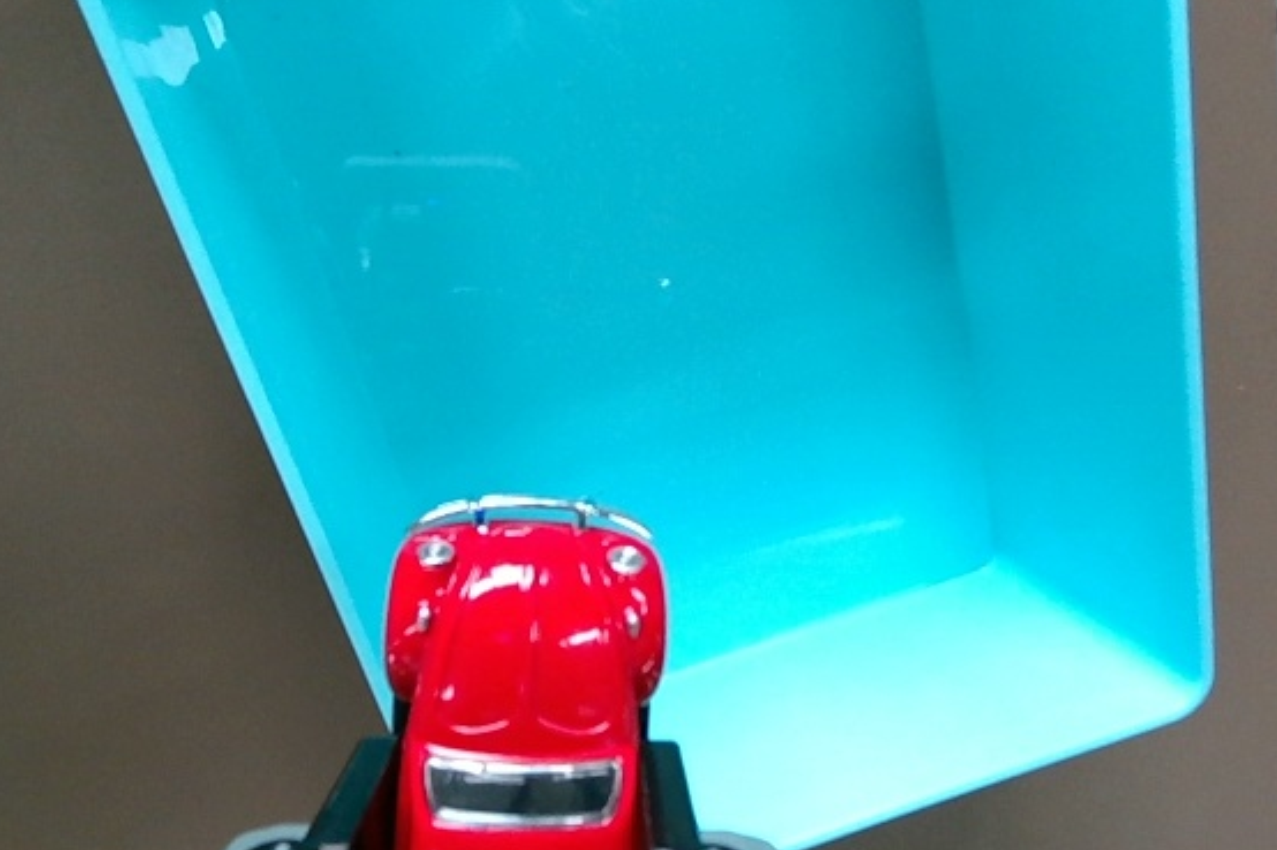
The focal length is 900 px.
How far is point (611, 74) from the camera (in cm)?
29.5
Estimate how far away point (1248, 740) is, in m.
0.433
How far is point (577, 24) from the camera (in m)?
0.288
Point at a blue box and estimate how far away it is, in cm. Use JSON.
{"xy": [764, 231], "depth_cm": 31.8}
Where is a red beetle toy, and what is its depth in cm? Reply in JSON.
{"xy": [526, 613], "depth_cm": 13.4}
